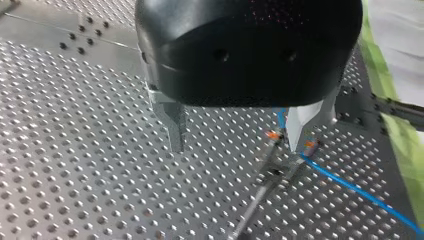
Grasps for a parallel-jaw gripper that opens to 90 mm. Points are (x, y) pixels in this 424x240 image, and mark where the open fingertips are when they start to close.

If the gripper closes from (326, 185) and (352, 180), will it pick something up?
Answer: No

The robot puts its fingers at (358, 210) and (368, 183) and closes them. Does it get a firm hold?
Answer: Yes

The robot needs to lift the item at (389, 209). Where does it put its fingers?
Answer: [[353, 200], [355, 181]]

